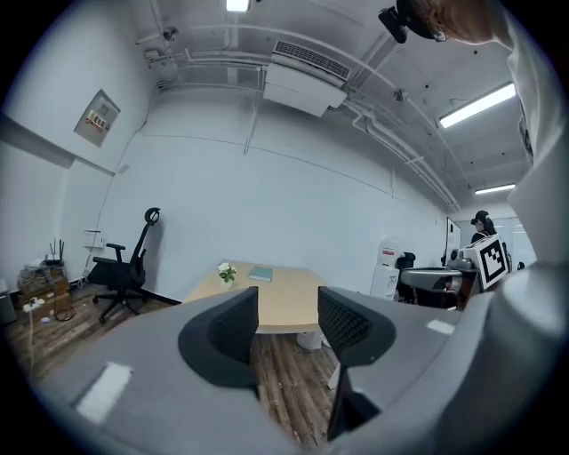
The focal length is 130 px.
How far is point (200, 224) away from point (304, 306)? Measure in metres. Answer in JSON.
=> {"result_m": 1.31}
Please report how much more distance separates the camera from point (286, 197) than from point (304, 306). Measure in metres. Answer in JSON.
=> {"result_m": 0.90}
Please report the distance between the lens and point (396, 183). Measure in metres. Answer in JSON.
=> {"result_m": 2.09}
Which is nearest the camera out of point (200, 224) and point (313, 205)? Answer in JSON.
=> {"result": "point (200, 224)"}
How far apart are point (313, 205) and point (377, 193) in real space, point to point? Measure in metres. Answer in JSON.
=> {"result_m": 1.24}
how far point (396, 183) from point (357, 149)
Measure in metres. Answer in JSON.
=> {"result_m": 1.08}
